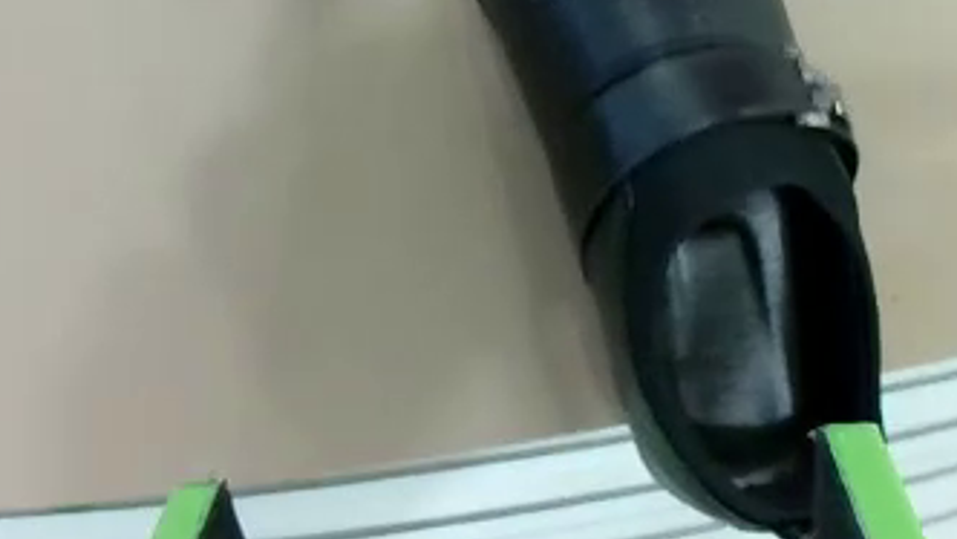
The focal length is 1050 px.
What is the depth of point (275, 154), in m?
0.31
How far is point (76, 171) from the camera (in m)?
0.30
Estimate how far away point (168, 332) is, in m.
0.31
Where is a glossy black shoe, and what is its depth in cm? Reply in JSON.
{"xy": [701, 159], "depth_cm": 24.0}
